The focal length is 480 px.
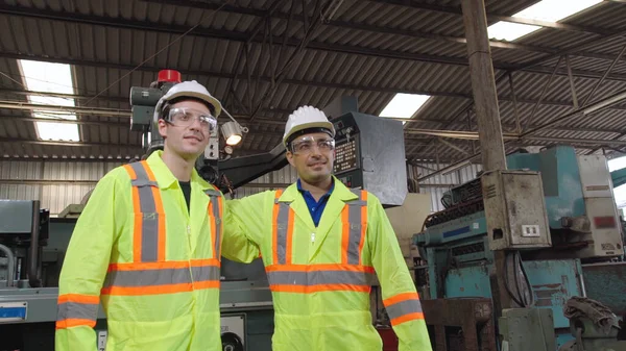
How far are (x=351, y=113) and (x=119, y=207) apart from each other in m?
1.78

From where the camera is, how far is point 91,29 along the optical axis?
22.5ft

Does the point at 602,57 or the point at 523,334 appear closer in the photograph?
the point at 523,334

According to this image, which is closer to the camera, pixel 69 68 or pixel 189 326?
pixel 189 326

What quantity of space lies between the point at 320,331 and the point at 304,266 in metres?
0.26

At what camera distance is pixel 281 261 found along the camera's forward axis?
2.00 meters

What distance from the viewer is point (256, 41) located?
762cm

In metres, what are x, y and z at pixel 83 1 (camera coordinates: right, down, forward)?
(-3.00, -2.29, 6.34)

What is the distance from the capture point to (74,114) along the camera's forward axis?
27.6 ft

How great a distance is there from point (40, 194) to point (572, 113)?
1129 cm

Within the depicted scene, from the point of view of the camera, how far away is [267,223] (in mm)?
2068

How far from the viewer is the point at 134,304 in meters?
1.54

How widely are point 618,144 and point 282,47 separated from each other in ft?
35.3

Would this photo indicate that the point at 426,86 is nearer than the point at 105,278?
No

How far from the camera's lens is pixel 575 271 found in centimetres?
484

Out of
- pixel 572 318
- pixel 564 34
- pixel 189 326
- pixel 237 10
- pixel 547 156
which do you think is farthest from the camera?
pixel 564 34

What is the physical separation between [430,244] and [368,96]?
4.18 meters

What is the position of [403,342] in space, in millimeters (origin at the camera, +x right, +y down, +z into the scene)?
(345, 638, 1848)

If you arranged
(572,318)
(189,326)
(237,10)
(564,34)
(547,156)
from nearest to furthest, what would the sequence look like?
(189,326) < (572,318) < (547,156) < (237,10) < (564,34)

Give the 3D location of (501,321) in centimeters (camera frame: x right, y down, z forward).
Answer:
(151, 117, 387)

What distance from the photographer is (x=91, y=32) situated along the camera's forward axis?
693 cm

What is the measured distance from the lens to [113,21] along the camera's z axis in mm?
6668

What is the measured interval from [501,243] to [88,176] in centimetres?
1005
